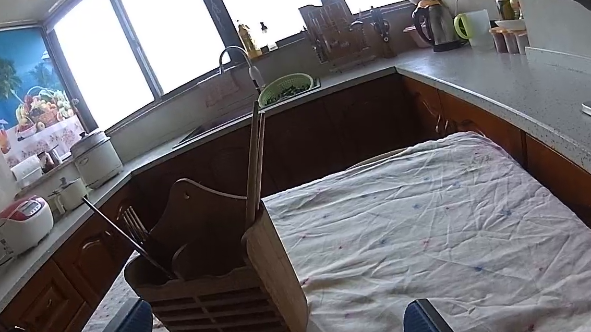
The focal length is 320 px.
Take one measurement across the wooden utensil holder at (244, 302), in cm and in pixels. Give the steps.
Physical span ≈ 16.6 cm
Opposite edges: (158, 257), (306, 303)
Apparent span = sqrt((306 - 158)^2 + (303 - 257)^2) = 155 px
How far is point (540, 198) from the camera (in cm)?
30.9
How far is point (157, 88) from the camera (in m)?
2.11
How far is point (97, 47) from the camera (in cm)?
198.5
